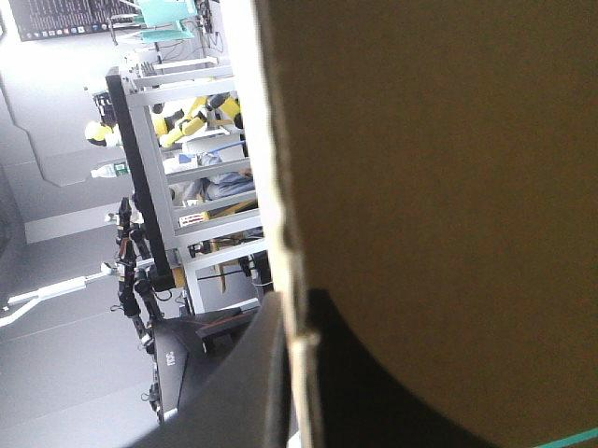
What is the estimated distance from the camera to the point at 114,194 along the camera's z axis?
17.211 feet

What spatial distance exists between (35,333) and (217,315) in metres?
2.529

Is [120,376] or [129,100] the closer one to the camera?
[129,100]

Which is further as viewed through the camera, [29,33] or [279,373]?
[29,33]

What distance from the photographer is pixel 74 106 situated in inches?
200.35

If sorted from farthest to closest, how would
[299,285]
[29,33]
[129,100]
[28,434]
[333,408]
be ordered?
[29,33] > [28,434] > [129,100] > [299,285] > [333,408]

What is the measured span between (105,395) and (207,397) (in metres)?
3.423

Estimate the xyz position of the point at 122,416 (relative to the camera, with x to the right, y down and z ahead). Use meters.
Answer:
(-1.051, 1.325, 2.859)

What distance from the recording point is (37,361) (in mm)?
3391

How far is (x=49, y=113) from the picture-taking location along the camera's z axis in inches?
199.16

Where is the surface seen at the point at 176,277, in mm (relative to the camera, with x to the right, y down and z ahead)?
(-497, 323, 1942)

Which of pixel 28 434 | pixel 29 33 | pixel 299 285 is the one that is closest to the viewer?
pixel 299 285

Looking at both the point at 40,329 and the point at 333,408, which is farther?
the point at 40,329

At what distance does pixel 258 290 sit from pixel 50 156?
3943 millimetres

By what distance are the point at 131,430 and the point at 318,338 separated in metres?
3.140

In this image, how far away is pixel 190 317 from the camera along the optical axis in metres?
1.918

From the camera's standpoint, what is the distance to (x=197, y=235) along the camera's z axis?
189.5 centimetres

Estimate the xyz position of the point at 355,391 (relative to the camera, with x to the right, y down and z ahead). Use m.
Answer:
(0.009, 0.030, 0.073)

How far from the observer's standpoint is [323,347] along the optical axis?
0.087 metres

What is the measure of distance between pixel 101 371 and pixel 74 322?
0.695 meters

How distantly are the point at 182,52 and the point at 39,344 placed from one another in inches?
123.08

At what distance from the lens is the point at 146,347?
6.635 feet

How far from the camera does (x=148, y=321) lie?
2025 millimetres
